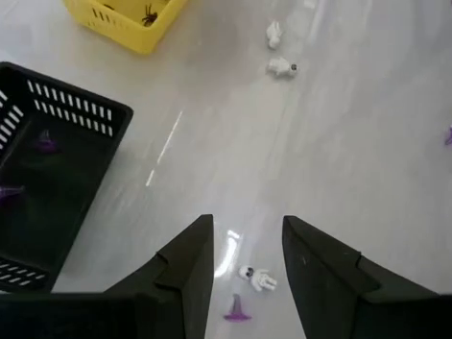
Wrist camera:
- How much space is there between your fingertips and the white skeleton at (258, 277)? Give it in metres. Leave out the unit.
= 0.186
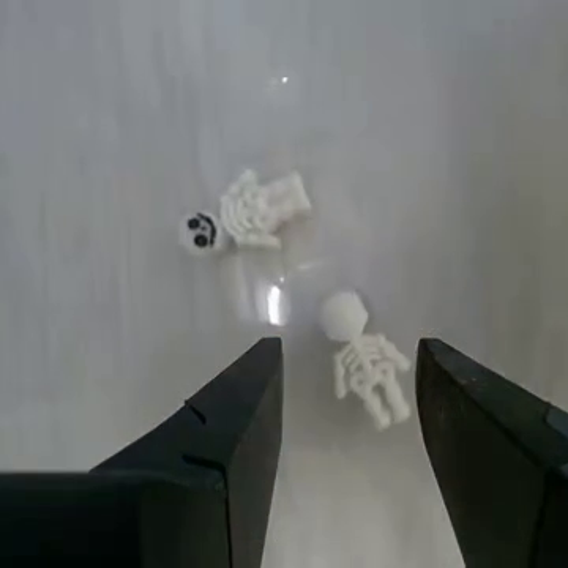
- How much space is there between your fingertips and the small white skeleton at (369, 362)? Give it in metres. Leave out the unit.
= 0.027
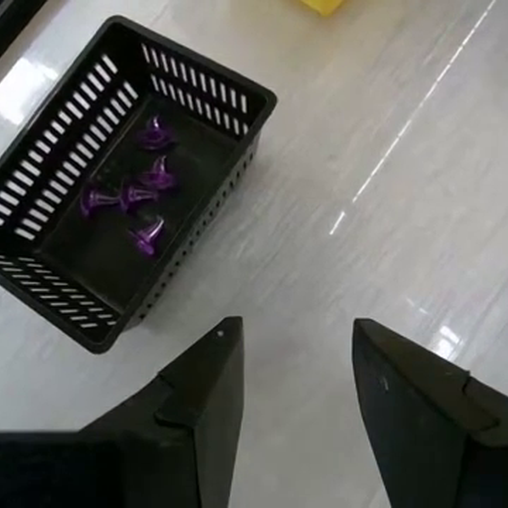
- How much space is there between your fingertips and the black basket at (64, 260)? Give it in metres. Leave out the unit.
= 0.213
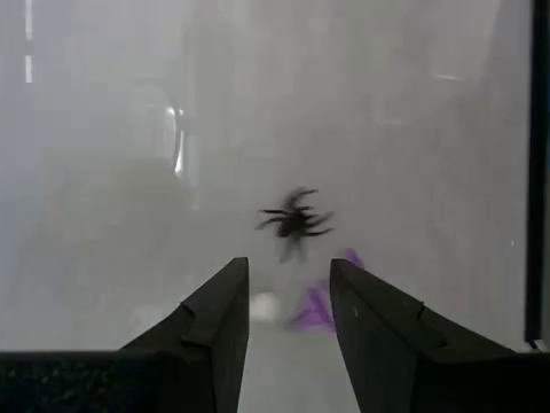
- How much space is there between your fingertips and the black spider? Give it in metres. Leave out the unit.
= 0.065
